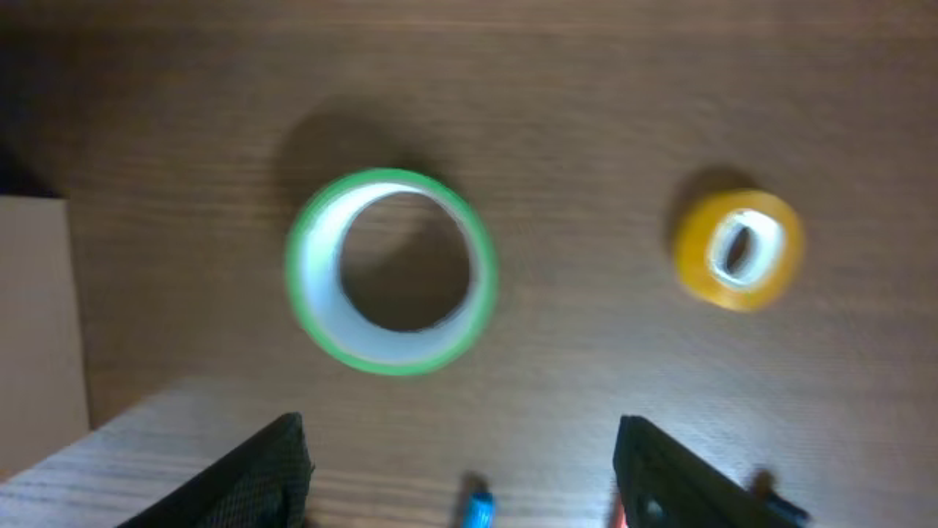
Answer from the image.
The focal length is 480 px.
How far do I need to slide sideways to line up with the yellow tape roll at (743,285)?
13.6cm right

How far do I need to slide sideways to line up with the green-edged tape roll at (383,351)?
3.9cm left

If the end effector travels 7cm straight along where it's pointed, does it stop short of the green-edged tape roll at (383,351)? True or false?
true

Estimate the camera's range to the yellow tape roll at (743,285).
around 23.2cm

